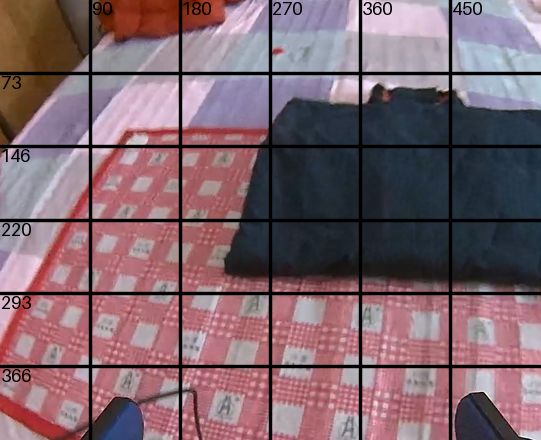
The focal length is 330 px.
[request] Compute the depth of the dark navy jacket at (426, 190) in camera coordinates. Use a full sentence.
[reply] The distance from the camera to the dark navy jacket at (426, 190) comes out to 49.1 centimetres.
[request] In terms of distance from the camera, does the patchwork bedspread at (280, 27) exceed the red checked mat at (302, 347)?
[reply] yes
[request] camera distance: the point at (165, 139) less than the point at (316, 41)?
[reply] yes
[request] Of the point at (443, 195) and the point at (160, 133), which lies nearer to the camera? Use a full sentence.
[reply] The point at (443, 195) and the point at (160, 133) differ in depth, and the closer of them is the point at (443, 195).
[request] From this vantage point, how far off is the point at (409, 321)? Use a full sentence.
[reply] The point at (409, 321) lies at roughly 42.9 centimetres from the camera.
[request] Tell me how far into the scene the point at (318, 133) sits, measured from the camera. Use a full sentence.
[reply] The point at (318, 133) is at a depth of 60.2 centimetres.
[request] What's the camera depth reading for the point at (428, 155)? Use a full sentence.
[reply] Measured from the camera, the point at (428, 155) is 52.3 centimetres away.
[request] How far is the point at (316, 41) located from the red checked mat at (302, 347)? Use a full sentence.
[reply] The estimated distance from the red checked mat at (302, 347) to the point at (316, 41) is 82.9 centimetres.
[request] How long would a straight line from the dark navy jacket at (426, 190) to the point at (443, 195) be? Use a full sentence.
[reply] The straight-line distance between the dark navy jacket at (426, 190) and the point at (443, 195) is 2.6 centimetres.
